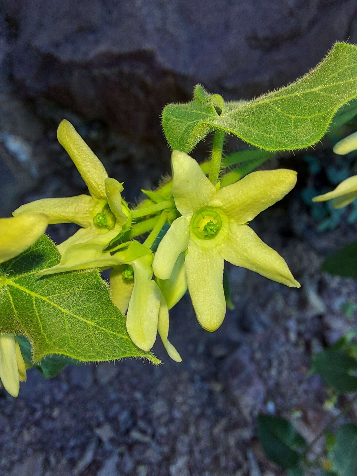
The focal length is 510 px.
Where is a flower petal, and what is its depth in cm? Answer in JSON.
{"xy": [143, 305], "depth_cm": 8.7}
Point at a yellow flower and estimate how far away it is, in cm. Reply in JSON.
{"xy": [220, 233], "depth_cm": 9.4}
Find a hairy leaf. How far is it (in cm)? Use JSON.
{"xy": [280, 440], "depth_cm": 15.4}
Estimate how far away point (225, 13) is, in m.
0.166
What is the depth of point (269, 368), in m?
0.213
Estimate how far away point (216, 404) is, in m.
0.199
